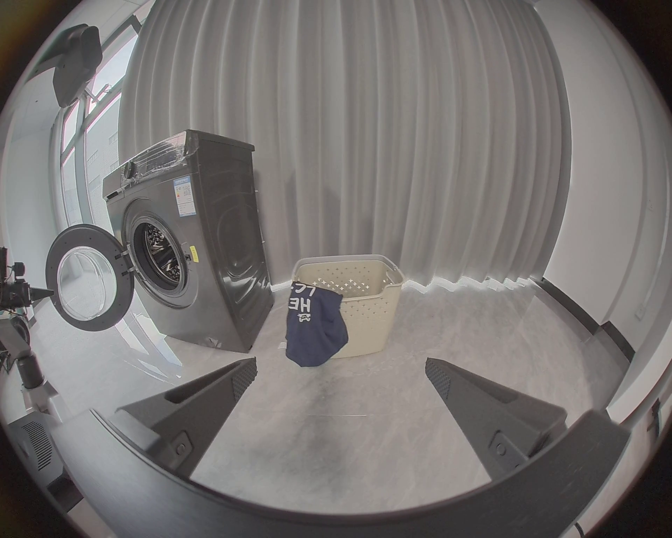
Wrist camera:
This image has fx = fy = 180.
Okay, the spot at (x=261, y=222) versus the basket: which one's closer to the camera? (Use "skip" if it's out of view.)
Answer:
The basket
